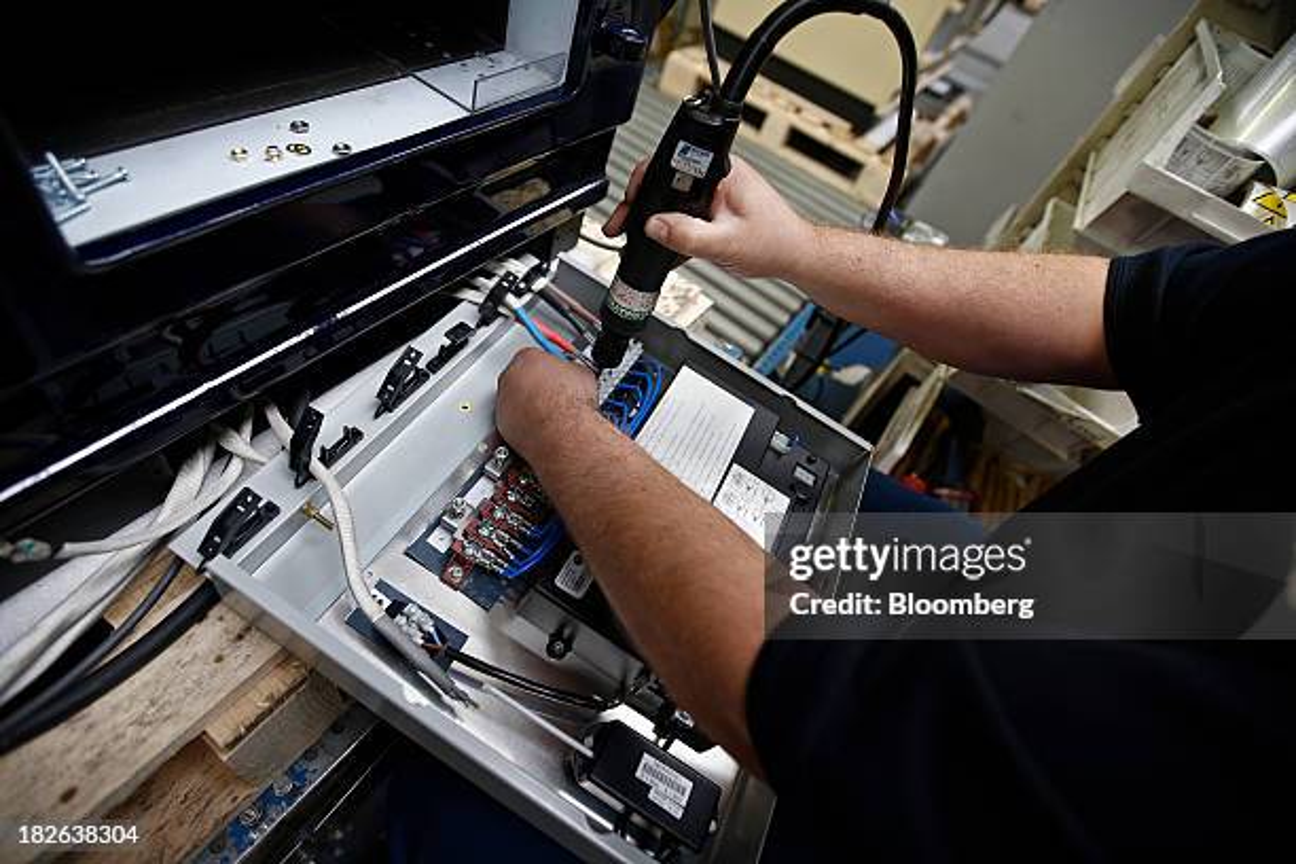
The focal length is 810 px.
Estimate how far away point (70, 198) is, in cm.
37.6
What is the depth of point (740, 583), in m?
0.443
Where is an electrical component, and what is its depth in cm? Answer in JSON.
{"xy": [649, 786], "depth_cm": 50.0}
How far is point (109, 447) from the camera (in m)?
0.418
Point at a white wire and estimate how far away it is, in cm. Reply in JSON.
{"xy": [337, 519], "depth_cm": 47.7}
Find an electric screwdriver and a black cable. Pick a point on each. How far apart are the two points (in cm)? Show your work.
Electric screwdriver: pixel (663, 193), depth ~ 56.9 cm
Black cable: pixel (524, 680), depth ~ 51.1 cm
Difference in the image plane ~ 33.7 cm
Depth difference = 56.9 - 51.1 = 5.8 cm
Straight-line distance = sqrt(difference in the image plane**2 + depth difference**2) = sqrt(33.7**2 + 5.8**2) = 34.2 cm
